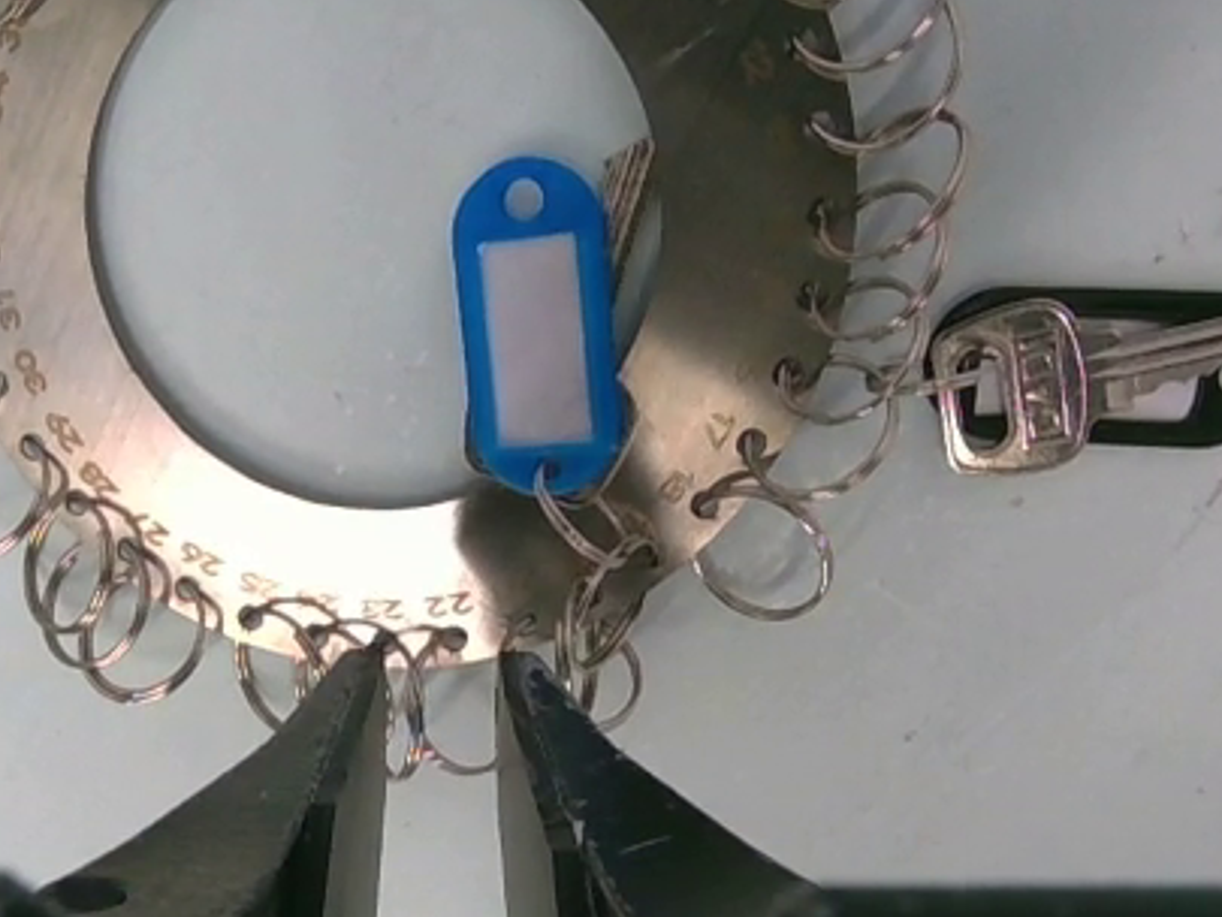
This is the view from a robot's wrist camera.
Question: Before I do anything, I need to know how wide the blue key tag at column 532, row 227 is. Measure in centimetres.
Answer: I'd say 2.2 centimetres.

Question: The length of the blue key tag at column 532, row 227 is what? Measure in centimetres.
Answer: Around 4.9 centimetres, longest side.

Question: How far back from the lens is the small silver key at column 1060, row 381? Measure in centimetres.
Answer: Its depth is about 16.8 centimetres.

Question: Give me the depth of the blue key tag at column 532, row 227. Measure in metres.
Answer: About 0.171 metres.

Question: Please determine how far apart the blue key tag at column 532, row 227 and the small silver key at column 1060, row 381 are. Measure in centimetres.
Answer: Around 7.9 centimetres, point to point.

